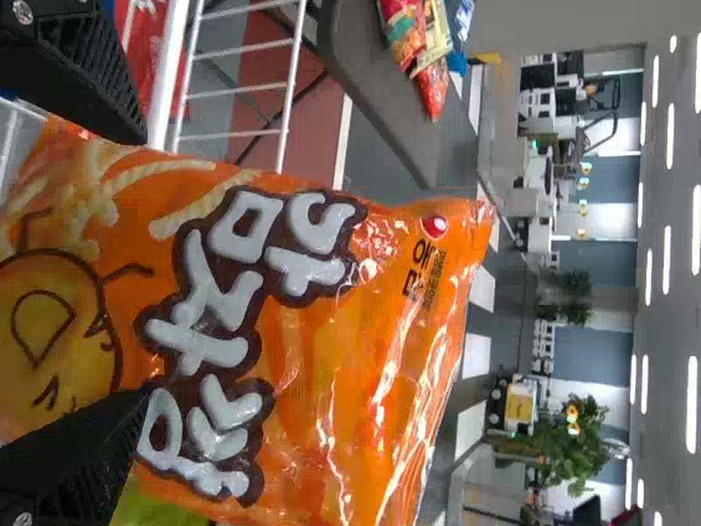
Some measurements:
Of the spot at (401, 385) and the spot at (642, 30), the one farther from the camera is the spot at (642, 30).
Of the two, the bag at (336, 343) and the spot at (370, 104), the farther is the spot at (370, 104).
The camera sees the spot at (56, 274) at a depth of 18.8 centimetres.
